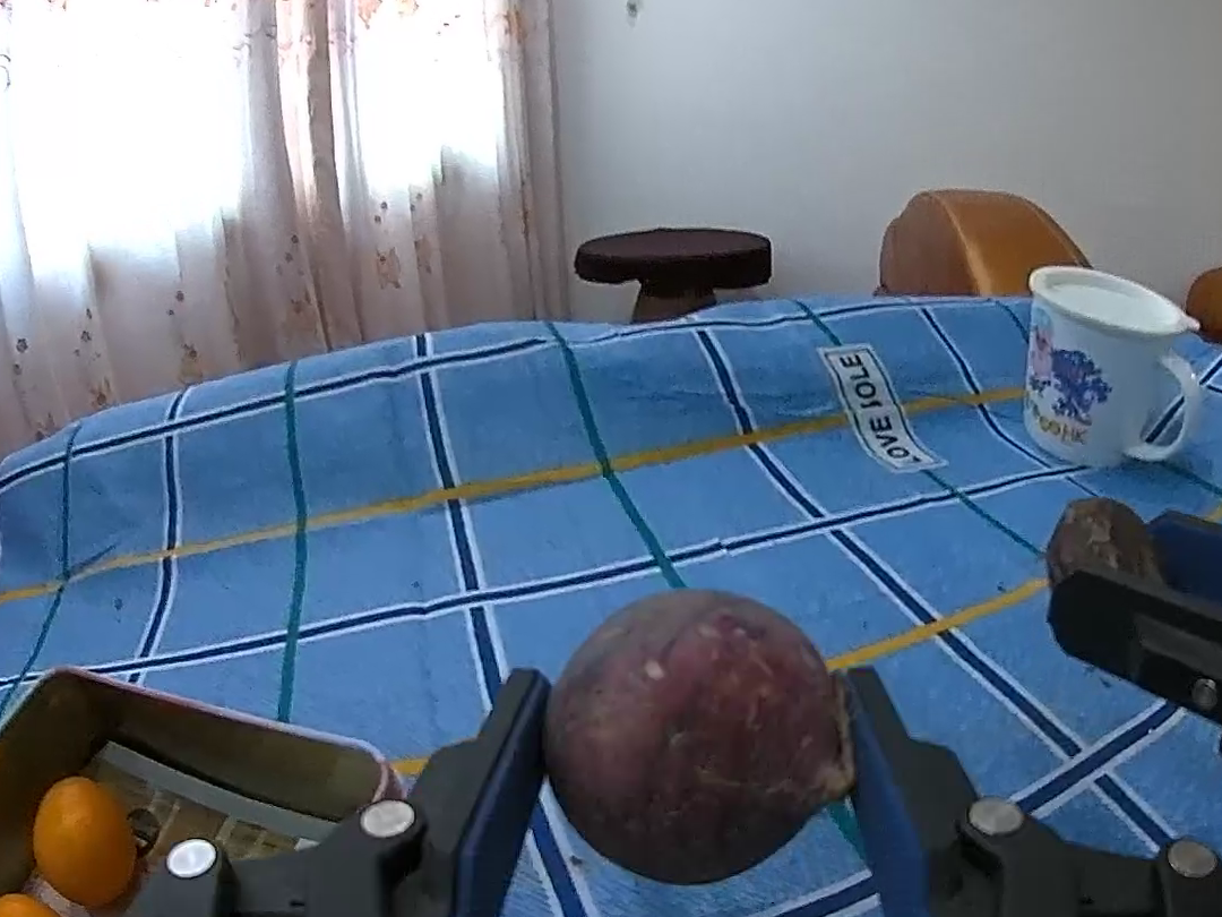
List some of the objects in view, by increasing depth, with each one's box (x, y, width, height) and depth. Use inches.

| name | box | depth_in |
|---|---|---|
| white floral mug | [1024, 266, 179, 199] | 12.1 |
| brown leather sofa | [879, 189, 211, 106] | 50.9 |
| dark brown stool | [575, 228, 197, 95] | 74.7 |

